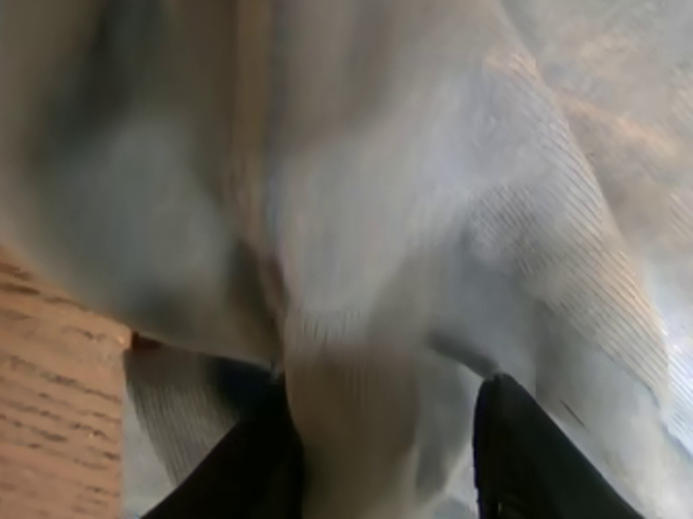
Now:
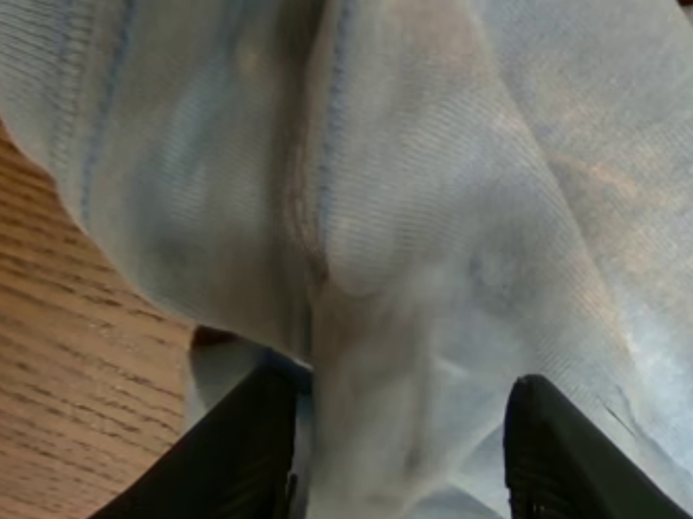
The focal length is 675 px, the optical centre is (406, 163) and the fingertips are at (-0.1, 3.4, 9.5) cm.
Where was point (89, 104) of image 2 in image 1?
out of view
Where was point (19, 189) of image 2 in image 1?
out of view
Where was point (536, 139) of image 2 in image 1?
[545, 82]
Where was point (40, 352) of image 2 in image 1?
out of view
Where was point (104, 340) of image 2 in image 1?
[18, 334]
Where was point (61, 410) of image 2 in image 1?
out of view
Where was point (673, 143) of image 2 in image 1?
out of view
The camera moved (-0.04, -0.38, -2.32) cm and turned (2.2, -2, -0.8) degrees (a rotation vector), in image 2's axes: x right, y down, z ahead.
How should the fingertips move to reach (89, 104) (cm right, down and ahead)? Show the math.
Match in image 1: out of view, so can't triangulate
Depth by eye ~ 10.8 cm
Right of the camera = (x - centre x) * depth / focal length = (89 - 406) * 10.8 / 675 = -5.1 cm
Down from the camera = (y - centre y) * depth / focal length = (104 - 163) * 10.8 / 675 = -0.9 cm
Offset = (right, down, depth) - fingertips = (-5.1, -0.9, 10.8) - (-0.1, 3.4, 9.5) = (-5.0, -4.3, 1.3) cm
Is that point where the fingertips would close? no
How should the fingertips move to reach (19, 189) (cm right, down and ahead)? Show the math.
Match in image 1: out of view, so can't triangulate
Depth by eye ~ 12.6 cm
Right of the camera = (x - centre x) * depth / focal length = (19 - 406) * 12.6 / 675 = -7.2 cm
Down from the camera = (y - centre y) * depth / focal length = (189 - 163) * 12.6 / 675 = 0.5 cm
Offset = (right, down, depth) - fingertips = (-7.2, 0.5, 12.6) - (-0.1, 3.4, 9.5) = (-7.1, -2.9, 3.1) cm
Is that point where the fingertips would close? no
